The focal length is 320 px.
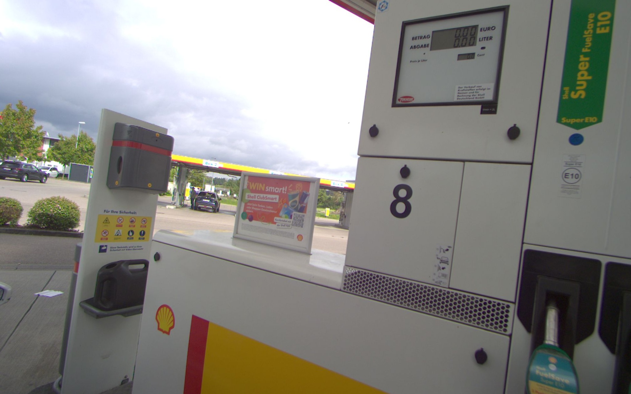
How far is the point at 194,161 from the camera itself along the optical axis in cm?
2339

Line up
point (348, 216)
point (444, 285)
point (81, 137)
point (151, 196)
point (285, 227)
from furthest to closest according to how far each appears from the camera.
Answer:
point (81, 137)
point (348, 216)
point (285, 227)
point (444, 285)
point (151, 196)

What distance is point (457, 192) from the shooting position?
24.1m

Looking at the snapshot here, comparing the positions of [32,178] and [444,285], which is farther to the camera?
[32,178]

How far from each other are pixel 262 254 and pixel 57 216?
5.09 m

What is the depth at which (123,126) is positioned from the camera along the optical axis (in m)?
2.01

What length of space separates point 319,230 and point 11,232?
17.1 meters

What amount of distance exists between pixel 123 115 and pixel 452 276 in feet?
34.7

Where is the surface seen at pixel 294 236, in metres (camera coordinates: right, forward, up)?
(-1.14, 16.96, -1.56)

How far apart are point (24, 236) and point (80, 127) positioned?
49.4 metres

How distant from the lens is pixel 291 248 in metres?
12.9

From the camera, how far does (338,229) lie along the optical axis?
25398 mm

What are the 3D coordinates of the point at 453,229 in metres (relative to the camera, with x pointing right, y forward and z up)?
(11.59, 27.55, -1.89)

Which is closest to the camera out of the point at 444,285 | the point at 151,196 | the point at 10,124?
the point at 151,196

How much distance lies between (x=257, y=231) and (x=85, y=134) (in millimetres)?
46499

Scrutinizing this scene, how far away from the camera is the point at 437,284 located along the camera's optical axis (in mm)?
8740

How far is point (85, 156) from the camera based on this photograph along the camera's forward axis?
48850mm

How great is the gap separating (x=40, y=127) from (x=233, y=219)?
93.3ft

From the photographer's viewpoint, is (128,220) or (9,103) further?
(9,103)

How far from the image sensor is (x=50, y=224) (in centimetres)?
813

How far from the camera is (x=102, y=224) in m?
12.0

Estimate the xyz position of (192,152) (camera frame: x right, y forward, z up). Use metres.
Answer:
(-0.79, 2.06, 0.33)

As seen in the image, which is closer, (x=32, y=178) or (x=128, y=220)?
(x=128, y=220)
